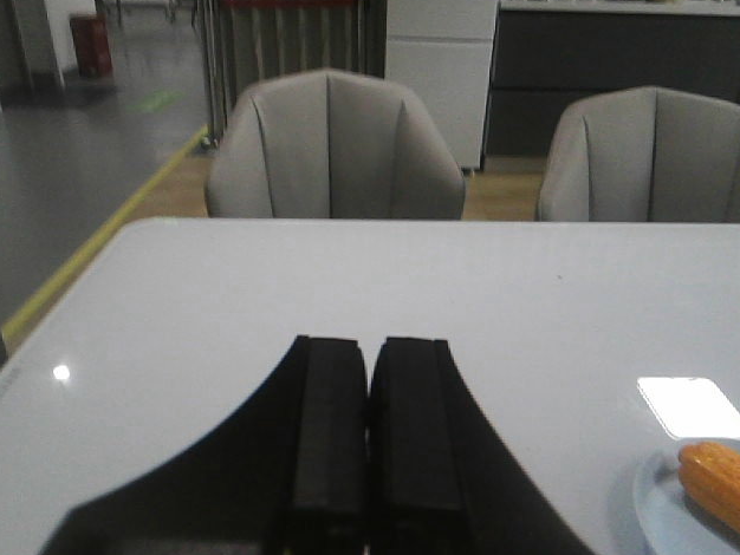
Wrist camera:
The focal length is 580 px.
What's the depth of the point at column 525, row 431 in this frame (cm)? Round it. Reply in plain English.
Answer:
The point at column 525, row 431 is at a depth of 52 cm.
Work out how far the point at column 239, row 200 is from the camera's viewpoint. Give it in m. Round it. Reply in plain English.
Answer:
From the viewpoint of this photo, the point at column 239, row 200 is 1.08 m away.
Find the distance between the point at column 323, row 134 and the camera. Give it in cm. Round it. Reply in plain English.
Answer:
Along the camera's viewing axis, the point at column 323, row 134 is 118 cm out.
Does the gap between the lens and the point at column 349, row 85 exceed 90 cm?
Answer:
yes
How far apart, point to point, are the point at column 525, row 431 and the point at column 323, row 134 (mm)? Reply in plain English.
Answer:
In the real scene, the point at column 525, row 431 and the point at column 323, row 134 are separated by 820 mm, point to point.
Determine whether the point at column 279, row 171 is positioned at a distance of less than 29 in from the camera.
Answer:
no
